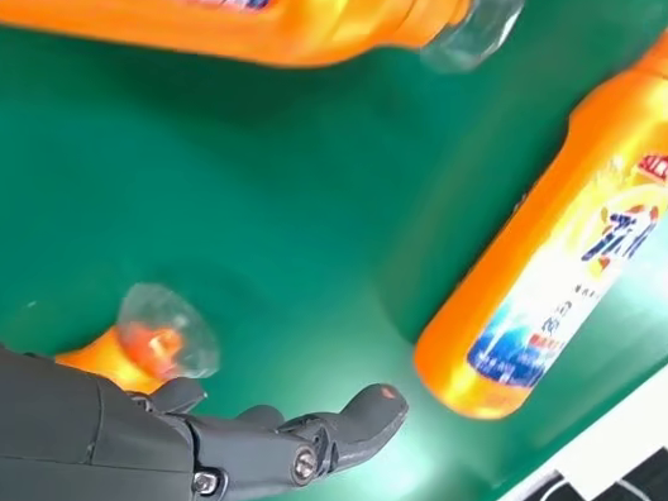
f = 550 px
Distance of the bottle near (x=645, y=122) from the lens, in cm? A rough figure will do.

32 cm

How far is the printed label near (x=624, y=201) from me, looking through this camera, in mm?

334 mm

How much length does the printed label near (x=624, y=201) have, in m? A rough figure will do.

0.17 m

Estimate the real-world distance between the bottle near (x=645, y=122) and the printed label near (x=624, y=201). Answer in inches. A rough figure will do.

2 in

